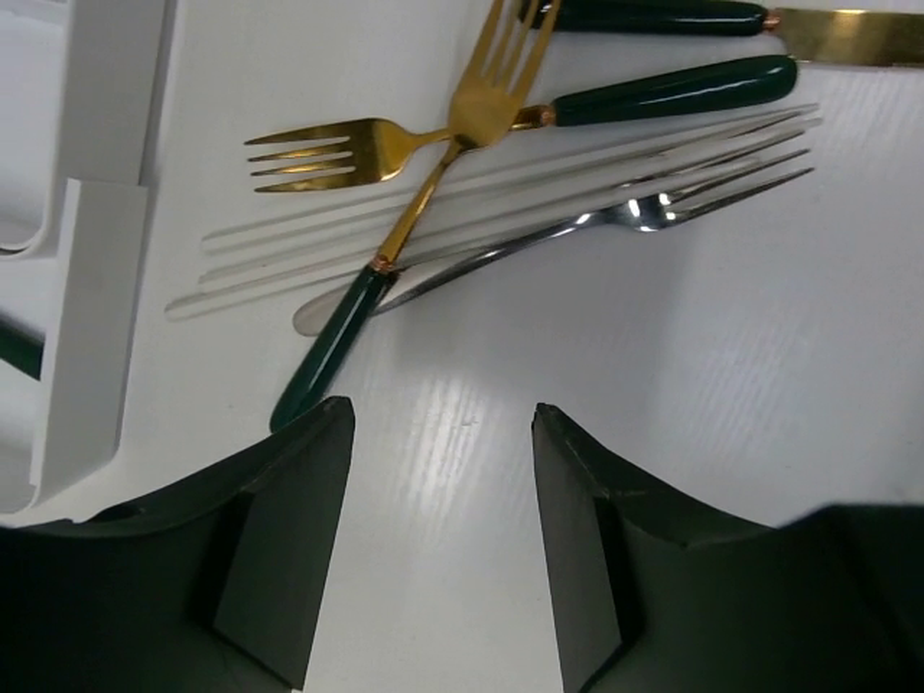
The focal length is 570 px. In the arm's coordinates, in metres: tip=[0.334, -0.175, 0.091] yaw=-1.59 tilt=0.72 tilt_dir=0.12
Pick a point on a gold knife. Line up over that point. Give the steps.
Gold knife: at (842, 36)
Where the gripper would land: (472, 360)
Offset right in the image ≈ 0.125 m
Offset up in the image ≈ 0.114 m
Image right, in the arm's axes = (cos(yaw), sin(yaw)) = (cos(-1.59), sin(-1.59)) = (-0.019, -1.000)
Image up, in the arm's axes = (-sin(yaw), cos(yaw)) = (1.000, -0.019)
Move = offset right × image right + offset up × image up = 0.125 × (-0.019, -1.000) + 0.114 × (1.000, -0.019) = (0.112, -0.127) m
New position = tip + move = (0.334, -0.175) + (0.112, -0.127) = (0.446, -0.302) m
Length of the move = √(0.112² + (-0.127)²) = 0.169 m
Lined up before the move (within 0.02 m)? 0.169 ≥ 0.02, so no
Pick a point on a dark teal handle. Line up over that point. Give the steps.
Dark teal handle: at (312, 378)
Where the gripper would land: (472, 360)
Offset right in the image ≈ -0.062 m
Offset up in the image ≈ -0.006 m
Image right, in the arm's axes = (cos(yaw), sin(yaw)) = (cos(-1.59), sin(-1.59)) = (-0.019, -1.000)
Image up, in the arm's axes = (-sin(yaw), cos(yaw)) = (1.000, -0.019)
Move = offset right × image right + offset up × image up = -0.062 × (-0.019, -1.000) + (-0.006) × (1.000, -0.019) = (-0.005, 0.062) m
New position = tip + move = (0.334, -0.175) + (-0.005, 0.062) = (0.329, -0.113) m
Length of the move = √((-0.005)² + 0.062²) = 0.062 m
Lined up before the move (within 0.02 m)? 0.062 ≥ 0.02, so no
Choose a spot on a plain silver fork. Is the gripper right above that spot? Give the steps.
Plain silver fork: at (661, 210)
Where the gripper would land: (472, 360)
Offset right in the image ≈ 0.070 m
Offset up in the image ≈ 0.058 m
Image right, in the arm's axes = (cos(yaw), sin(yaw)) = (cos(-1.59), sin(-1.59)) = (-0.019, -1.000)
Image up, in the arm's axes = (-sin(yaw), cos(yaw)) = (1.000, -0.019)
Move = offset right × image right + offset up × image up = 0.070 × (-0.019, -1.000) + 0.058 × (1.000, -0.019) = (0.057, -0.071) m
New position = tip + move = (0.334, -0.175) + (0.057, -0.071) = (0.391, -0.246) m
Length of the move = √(0.057² + (-0.071)²) = 0.091 m
Lined up (within 0.02 m)? 0.091 ≥ 0.02, so no
